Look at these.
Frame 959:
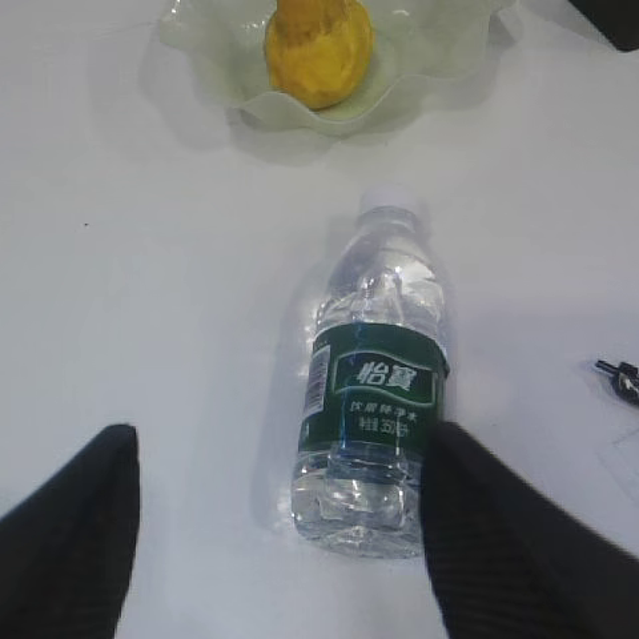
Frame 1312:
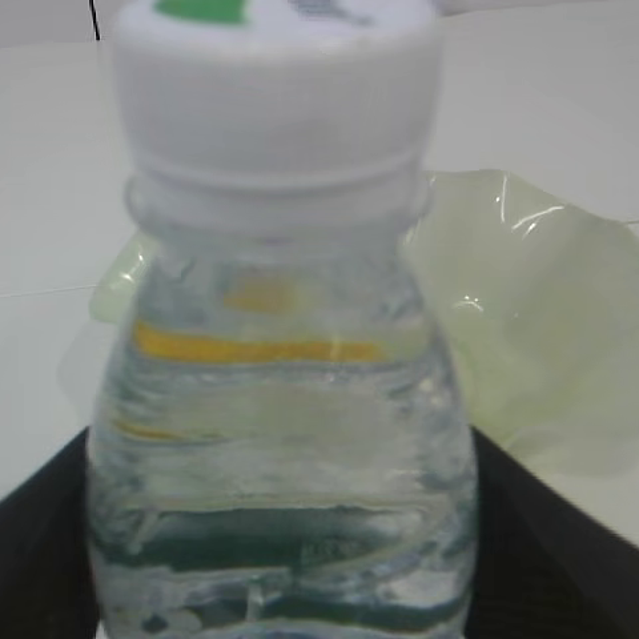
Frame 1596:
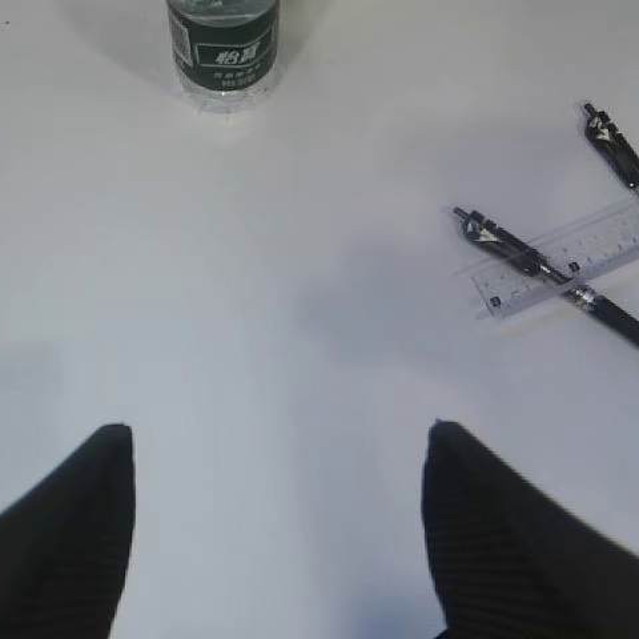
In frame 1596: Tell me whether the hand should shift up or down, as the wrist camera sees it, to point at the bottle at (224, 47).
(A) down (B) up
(B) up
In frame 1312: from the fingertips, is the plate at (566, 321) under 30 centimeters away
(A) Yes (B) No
(A) Yes
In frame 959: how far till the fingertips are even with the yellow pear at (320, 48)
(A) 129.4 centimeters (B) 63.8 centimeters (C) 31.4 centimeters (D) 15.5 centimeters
(C) 31.4 centimeters
